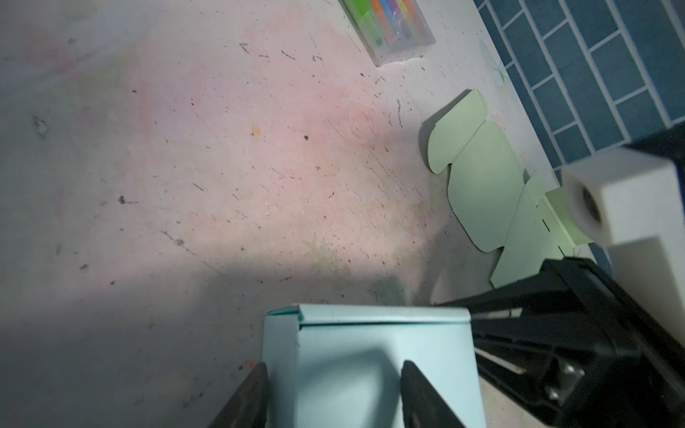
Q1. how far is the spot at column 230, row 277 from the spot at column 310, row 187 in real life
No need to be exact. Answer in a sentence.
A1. The direct distance between the spot at column 310, row 187 and the spot at column 230, row 277 works out to 0.07 meters.

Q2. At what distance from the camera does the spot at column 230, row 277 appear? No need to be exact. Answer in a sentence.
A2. The range from the camera to the spot at column 230, row 277 is 0.12 meters.

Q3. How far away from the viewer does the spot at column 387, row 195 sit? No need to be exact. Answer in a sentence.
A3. The depth of the spot at column 387, row 195 is 0.19 meters.

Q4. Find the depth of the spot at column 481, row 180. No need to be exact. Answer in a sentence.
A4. From where the picture was taken, the spot at column 481, row 180 is about 0.28 meters away.

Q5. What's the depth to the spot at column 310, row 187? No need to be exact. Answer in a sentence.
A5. The z-distance from the camera to the spot at column 310, row 187 is 0.15 meters.

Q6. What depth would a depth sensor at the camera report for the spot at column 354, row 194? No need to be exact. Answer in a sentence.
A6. The distance between the lens and the spot at column 354, row 194 is 0.17 meters.

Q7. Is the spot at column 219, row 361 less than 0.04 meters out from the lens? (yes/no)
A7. no

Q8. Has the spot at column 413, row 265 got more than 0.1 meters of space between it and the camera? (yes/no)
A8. yes

